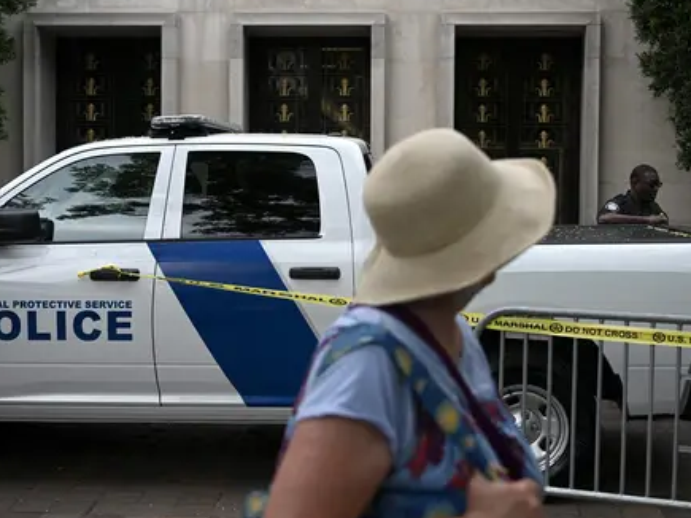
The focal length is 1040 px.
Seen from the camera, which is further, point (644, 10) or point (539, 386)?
point (644, 10)

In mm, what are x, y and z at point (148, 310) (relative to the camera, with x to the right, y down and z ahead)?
(-1103, 288, 5851)

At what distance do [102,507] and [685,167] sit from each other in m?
10.1

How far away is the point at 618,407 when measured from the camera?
5576 millimetres

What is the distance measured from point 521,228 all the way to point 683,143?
1250 centimetres

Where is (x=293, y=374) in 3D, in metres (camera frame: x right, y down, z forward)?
(-0.29, 0.64, 5.79)

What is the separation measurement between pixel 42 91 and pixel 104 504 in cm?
1086

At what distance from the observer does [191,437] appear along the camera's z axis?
7526 mm

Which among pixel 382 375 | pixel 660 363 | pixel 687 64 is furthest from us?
pixel 687 64

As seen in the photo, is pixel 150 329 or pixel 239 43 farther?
pixel 239 43

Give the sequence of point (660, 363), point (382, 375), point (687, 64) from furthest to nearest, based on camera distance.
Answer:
point (687, 64)
point (660, 363)
point (382, 375)

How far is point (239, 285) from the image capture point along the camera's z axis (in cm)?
581

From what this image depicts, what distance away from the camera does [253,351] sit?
19.1 ft

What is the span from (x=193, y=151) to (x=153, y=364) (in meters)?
1.25

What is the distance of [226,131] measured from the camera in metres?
6.66

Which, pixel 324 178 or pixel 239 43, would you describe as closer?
pixel 324 178

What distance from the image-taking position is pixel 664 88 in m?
13.7

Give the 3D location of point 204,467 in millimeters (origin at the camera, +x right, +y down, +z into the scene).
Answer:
(-906, 1338, 6732)

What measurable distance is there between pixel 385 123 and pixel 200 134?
8.95m

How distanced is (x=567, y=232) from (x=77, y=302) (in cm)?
302

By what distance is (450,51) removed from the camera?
1486 cm

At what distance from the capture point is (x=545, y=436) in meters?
5.66

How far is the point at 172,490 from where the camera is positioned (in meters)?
6.23
